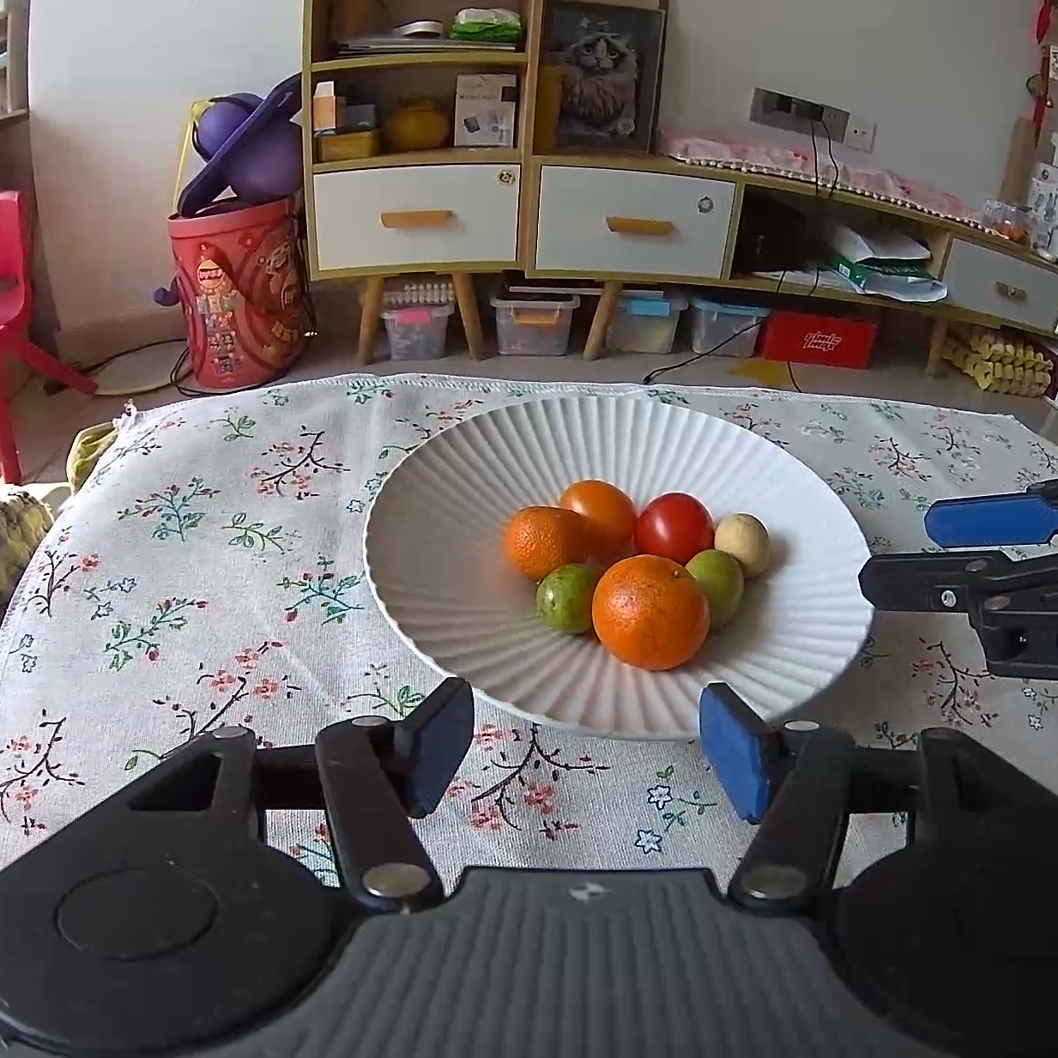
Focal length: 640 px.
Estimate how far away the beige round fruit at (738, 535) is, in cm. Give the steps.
Actual size ≈ 2.7 cm
Endpoints: (721, 520), (768, 562)
Size in the image = √((768 − 721)² + (562 − 520)²) = 63 px
Depth = focal length × actual size ÷ size in the image = 640 × 2.7 ÷ 63 = 27.4 cm
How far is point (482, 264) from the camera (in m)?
1.05
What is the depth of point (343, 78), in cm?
84.4
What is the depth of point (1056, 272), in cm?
119.4
